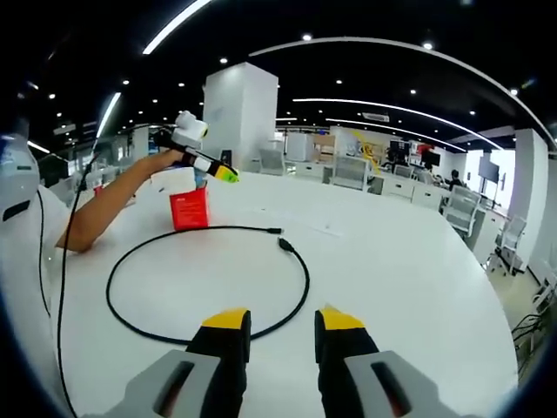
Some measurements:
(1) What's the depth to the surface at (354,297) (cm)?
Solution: 23
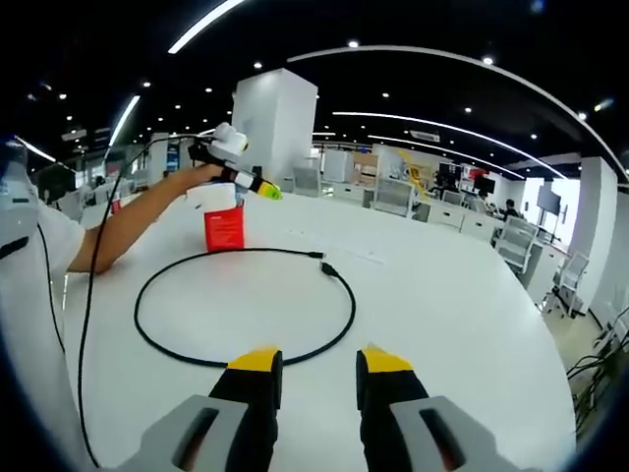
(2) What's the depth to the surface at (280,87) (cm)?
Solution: 231
